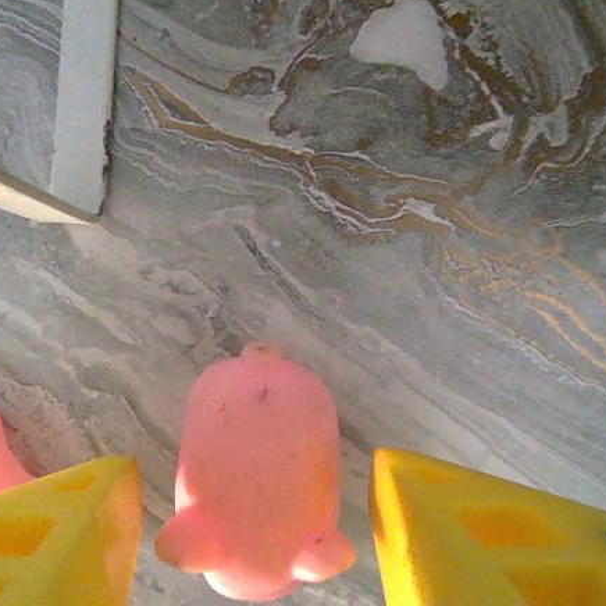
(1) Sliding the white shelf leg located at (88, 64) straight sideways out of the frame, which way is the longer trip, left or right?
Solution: Right
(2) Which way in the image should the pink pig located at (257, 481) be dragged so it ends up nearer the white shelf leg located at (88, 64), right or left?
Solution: Left
